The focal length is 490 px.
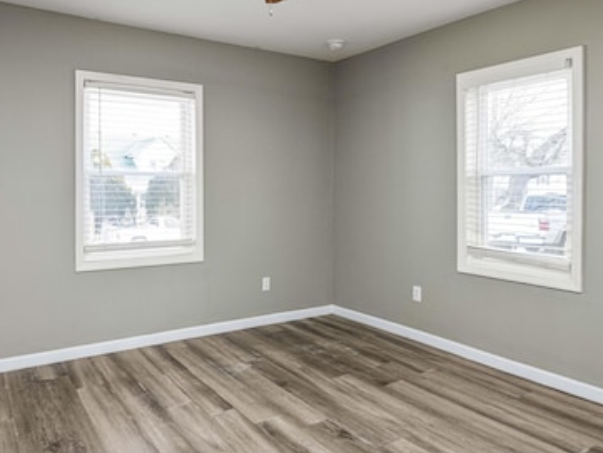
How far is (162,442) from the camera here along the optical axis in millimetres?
2552

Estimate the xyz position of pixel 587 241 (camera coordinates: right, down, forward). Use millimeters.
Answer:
(1772, 83, 3345)

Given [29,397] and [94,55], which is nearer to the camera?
[29,397]

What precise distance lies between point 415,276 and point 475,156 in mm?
1142

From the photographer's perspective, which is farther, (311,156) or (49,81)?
(311,156)

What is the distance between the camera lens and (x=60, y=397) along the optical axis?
3.00m

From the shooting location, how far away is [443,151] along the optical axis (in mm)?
4186

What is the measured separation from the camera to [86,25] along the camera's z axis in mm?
3584

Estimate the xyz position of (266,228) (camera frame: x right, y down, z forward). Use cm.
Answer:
(-36, 1, 477)

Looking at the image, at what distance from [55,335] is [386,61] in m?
3.67

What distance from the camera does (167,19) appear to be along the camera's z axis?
12.0 feet

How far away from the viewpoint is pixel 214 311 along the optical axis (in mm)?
4447

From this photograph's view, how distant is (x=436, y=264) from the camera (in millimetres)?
4273

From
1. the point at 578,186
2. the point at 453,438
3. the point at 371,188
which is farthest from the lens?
the point at 371,188

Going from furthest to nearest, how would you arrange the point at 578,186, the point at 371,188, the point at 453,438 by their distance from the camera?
the point at 371,188
the point at 578,186
the point at 453,438

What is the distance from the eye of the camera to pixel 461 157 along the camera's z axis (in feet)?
13.2

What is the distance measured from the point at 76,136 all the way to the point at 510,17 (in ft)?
10.9

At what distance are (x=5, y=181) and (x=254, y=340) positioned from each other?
2.37 meters

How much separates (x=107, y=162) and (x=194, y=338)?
168 cm

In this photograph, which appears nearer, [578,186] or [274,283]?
[578,186]

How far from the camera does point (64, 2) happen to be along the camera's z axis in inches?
128

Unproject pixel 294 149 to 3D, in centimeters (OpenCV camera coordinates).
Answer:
(-9, -78, 493)

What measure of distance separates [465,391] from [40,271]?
3.06 meters
